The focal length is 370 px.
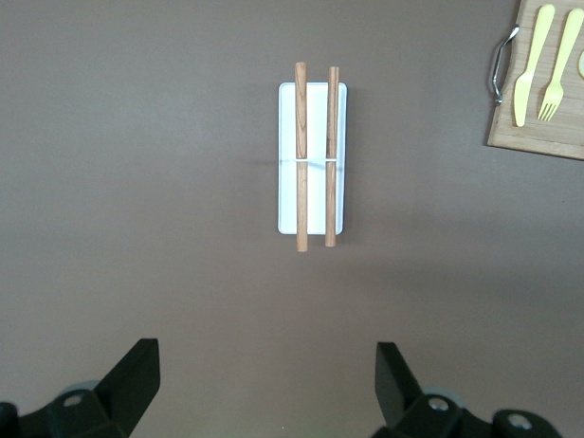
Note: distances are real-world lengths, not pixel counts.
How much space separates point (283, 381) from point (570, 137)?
2.034 ft

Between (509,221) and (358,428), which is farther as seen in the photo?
(358,428)

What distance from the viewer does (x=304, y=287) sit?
63.2 centimetres

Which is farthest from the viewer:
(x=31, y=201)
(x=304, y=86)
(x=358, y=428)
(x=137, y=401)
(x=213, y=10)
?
(x=358, y=428)

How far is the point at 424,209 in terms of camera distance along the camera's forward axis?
1.992 ft

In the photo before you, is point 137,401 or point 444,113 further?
point 444,113

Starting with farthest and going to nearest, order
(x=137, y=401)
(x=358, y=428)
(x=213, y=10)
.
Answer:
(x=358, y=428), (x=213, y=10), (x=137, y=401)

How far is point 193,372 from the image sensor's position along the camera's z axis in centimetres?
66.1

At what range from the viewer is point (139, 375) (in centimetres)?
13.1

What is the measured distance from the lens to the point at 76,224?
0.63 m

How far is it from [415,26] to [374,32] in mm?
64

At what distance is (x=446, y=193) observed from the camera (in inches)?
23.72

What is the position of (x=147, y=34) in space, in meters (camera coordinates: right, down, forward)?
(-0.229, -0.292, 0.581)

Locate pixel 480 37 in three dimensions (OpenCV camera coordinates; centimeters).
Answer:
(29.0, -28.0, 56.6)

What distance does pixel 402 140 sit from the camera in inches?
23.34

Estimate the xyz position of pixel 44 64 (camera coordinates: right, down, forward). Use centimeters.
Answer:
(-40.1, -24.9, 59.2)

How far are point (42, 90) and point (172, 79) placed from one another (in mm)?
217

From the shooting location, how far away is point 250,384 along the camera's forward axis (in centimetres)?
66.2

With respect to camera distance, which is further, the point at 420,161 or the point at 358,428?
the point at 358,428

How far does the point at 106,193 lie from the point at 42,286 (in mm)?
211

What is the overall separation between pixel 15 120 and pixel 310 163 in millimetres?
496

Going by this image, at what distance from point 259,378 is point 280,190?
344 millimetres

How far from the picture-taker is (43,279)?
644mm
